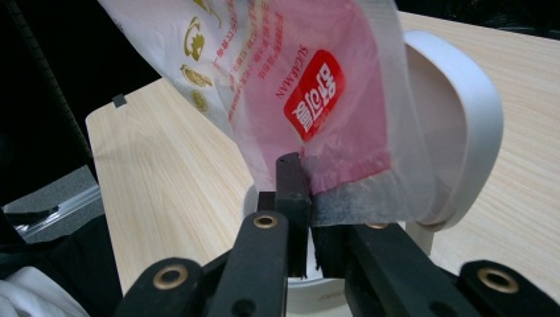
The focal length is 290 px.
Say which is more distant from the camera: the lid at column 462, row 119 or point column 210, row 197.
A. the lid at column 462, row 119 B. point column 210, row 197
B
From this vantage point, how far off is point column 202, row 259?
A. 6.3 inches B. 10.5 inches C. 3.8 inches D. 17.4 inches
B
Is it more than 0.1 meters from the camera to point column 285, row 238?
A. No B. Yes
A
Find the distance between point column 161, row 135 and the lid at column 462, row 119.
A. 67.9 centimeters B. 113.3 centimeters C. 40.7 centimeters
C
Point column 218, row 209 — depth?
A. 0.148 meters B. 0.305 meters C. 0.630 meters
B
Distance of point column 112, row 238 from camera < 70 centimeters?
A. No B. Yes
B
